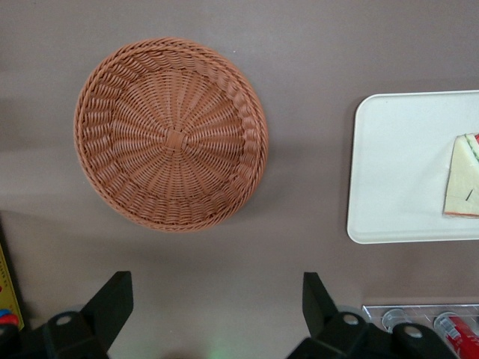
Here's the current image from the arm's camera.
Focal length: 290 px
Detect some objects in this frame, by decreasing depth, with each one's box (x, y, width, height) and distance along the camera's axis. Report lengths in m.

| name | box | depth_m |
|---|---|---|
| red can | [433, 312, 46, 47] | 0.556 |
| white rectangular tray | [347, 90, 132, 154] | 0.486 |
| brown wicker basket | [74, 38, 194, 194] | 0.470 |

